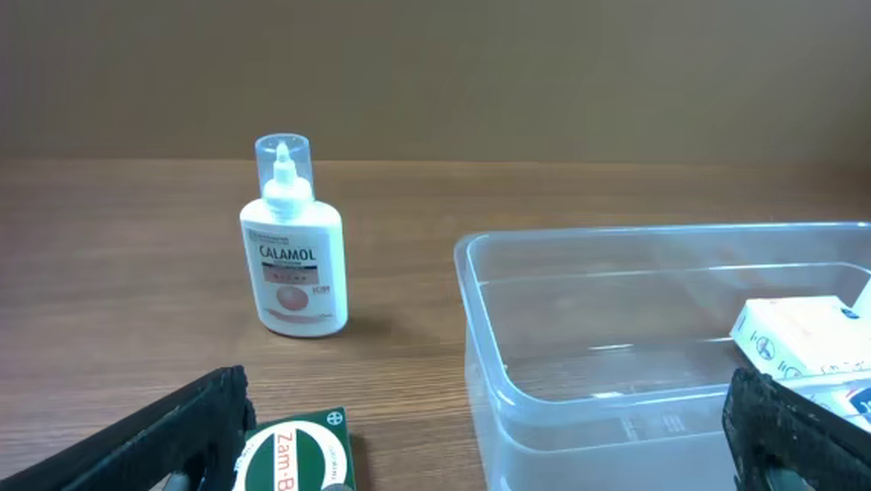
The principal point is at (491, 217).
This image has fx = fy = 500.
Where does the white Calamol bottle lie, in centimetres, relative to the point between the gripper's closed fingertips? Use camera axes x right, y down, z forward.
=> (-11.7, -2.9, 19.9)
